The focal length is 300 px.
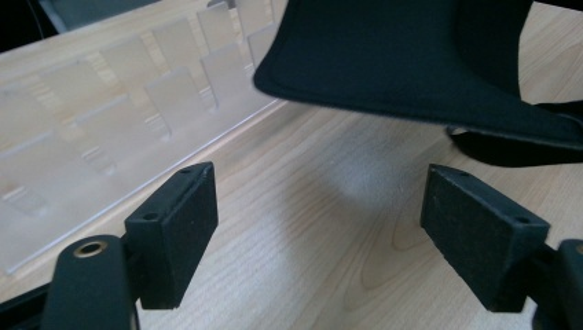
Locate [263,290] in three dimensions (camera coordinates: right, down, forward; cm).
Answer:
(-1.6, 6.6, 15.8)

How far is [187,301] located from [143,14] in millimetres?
403

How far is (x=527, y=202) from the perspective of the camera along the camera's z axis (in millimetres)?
184

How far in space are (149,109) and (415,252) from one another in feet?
0.58

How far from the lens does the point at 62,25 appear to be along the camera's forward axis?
1286 mm

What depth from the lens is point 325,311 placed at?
15.0 cm

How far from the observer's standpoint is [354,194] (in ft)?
0.64

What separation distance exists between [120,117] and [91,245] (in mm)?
126

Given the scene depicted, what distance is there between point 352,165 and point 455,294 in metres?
0.10

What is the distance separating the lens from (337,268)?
6.46 inches

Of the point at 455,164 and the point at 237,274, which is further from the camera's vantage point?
the point at 455,164

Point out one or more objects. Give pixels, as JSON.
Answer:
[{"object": "clear slotted acrylic rack", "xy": [124, 103]}]

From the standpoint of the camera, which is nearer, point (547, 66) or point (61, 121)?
point (61, 121)

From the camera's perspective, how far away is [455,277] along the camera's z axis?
0.519 ft

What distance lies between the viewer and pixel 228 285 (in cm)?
16.1

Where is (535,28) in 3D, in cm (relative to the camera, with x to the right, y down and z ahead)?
(26.6, -15.2, 32.3)

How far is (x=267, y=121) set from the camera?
245 mm

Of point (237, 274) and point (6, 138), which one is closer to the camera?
point (237, 274)
